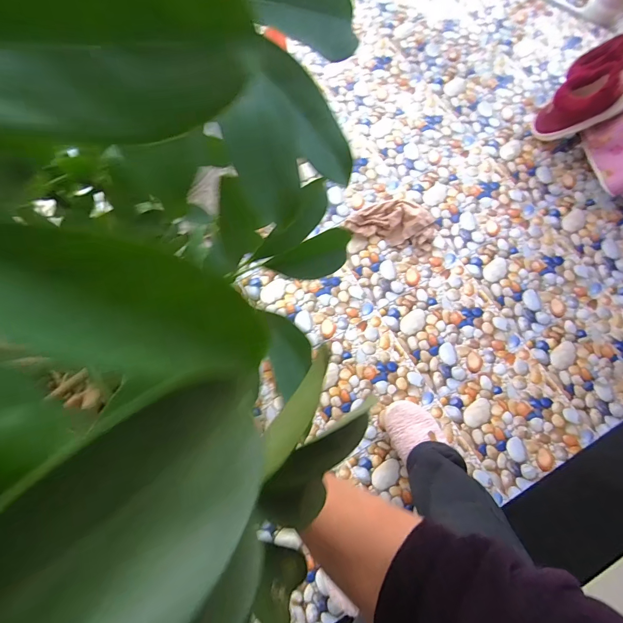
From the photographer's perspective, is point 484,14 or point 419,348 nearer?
point 419,348

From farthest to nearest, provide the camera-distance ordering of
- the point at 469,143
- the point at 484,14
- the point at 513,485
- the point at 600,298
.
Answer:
the point at 484,14, the point at 469,143, the point at 600,298, the point at 513,485

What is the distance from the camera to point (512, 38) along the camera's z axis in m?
1.255

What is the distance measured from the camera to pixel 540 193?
3.618 feet

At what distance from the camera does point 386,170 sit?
3.752 ft

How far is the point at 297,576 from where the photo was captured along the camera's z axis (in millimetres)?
162

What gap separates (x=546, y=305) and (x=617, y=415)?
0.333 metres

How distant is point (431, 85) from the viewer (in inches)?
47.58

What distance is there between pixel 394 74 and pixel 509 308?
2.910ft

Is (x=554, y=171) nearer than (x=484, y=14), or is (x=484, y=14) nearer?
(x=554, y=171)

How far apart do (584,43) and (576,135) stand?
1.286ft

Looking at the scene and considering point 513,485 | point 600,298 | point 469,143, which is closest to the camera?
point 513,485

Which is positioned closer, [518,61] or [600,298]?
[600,298]

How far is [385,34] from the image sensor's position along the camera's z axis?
1.280 m

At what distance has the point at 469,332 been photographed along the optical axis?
39.50 inches

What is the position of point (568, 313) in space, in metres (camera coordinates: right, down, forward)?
(0.732, 0.007, 1.013)

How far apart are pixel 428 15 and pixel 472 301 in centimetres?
108.0

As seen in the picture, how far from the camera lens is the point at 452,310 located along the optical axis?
1025mm

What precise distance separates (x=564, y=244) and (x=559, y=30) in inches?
32.94

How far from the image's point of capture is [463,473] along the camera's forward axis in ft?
2.321

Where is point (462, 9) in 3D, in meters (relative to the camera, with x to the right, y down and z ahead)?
(0.552, -1.104, 1.297)

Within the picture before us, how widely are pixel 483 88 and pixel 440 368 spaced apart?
3.186 ft

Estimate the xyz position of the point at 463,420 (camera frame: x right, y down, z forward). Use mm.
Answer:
(406, 292, 950)
